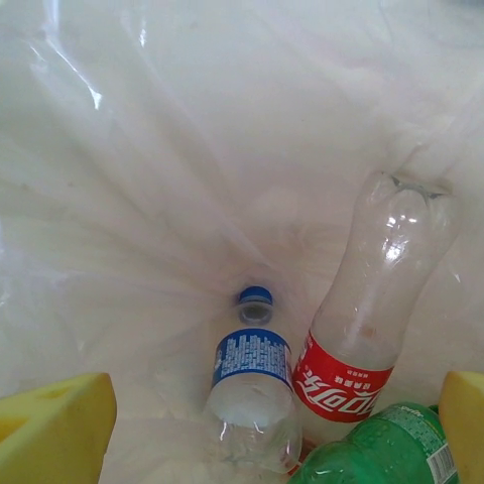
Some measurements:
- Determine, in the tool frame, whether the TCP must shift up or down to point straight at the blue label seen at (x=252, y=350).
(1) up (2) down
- 2
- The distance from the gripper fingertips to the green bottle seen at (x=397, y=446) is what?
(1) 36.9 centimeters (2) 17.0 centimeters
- 2
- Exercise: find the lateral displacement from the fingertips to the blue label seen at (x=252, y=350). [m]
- 0.014 meters left
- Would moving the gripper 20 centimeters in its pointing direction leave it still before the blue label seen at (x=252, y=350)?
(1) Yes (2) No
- 2
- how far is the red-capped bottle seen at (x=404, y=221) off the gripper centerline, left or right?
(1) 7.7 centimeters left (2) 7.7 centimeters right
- 2
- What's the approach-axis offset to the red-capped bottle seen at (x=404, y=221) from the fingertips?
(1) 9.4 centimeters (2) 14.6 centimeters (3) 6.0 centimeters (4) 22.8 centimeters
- 2
